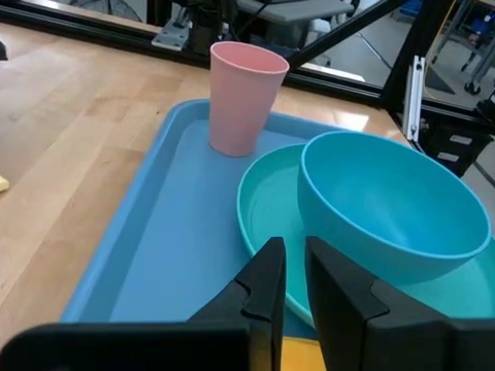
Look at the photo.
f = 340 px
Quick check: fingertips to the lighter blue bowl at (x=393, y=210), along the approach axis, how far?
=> 203 millimeters
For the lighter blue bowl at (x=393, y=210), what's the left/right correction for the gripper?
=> right 119 millimeters
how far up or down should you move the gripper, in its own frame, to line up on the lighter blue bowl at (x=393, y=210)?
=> down 76 millimeters
